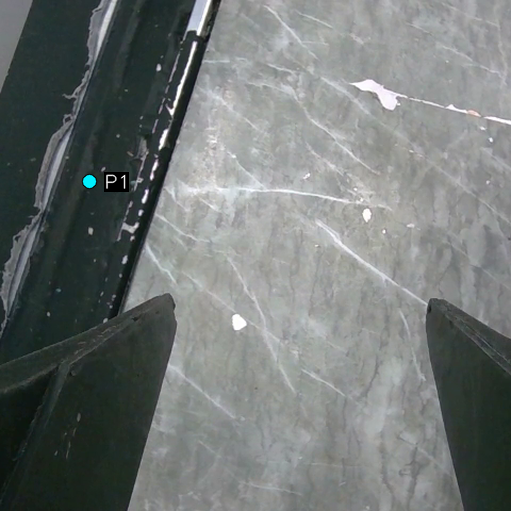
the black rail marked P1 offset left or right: 0.14 m to the left
